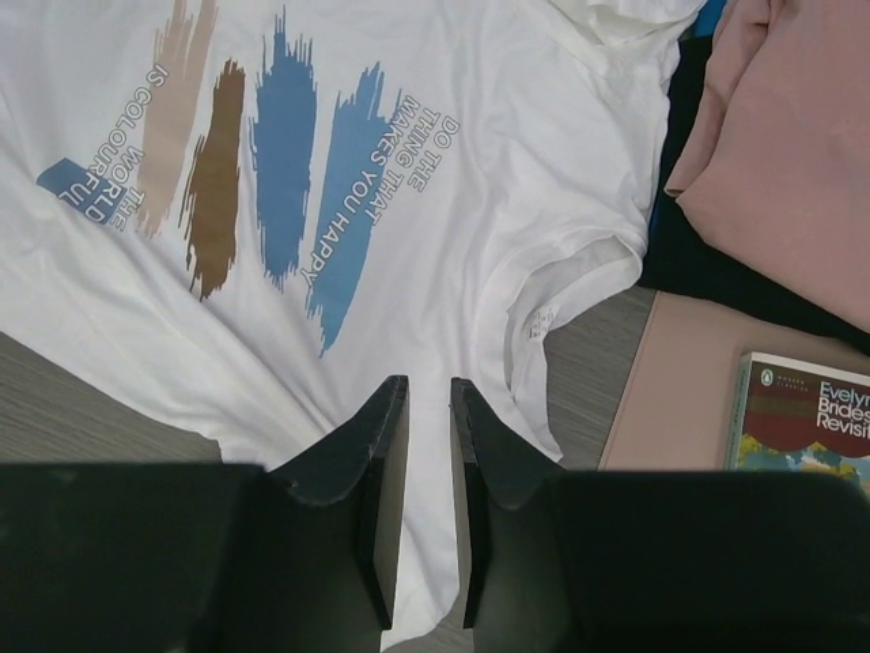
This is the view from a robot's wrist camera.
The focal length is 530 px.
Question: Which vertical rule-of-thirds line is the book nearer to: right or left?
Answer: Right.

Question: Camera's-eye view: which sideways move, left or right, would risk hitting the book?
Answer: Right.

